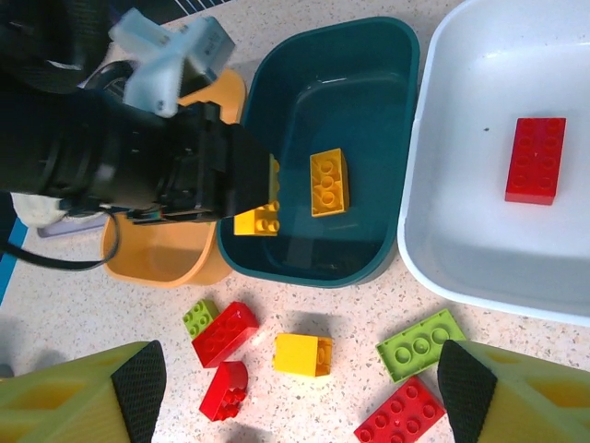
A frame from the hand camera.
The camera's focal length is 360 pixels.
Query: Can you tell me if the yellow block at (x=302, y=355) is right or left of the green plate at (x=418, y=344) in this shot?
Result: Left.
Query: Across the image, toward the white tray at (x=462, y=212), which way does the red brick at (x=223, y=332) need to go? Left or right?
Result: Right.
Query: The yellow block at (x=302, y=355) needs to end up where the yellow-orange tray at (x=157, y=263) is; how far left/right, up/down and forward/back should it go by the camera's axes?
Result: 6.9 inches to the left, 2.4 inches up, 5.8 inches forward.
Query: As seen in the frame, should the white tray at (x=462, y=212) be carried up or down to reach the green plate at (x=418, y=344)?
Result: Down.
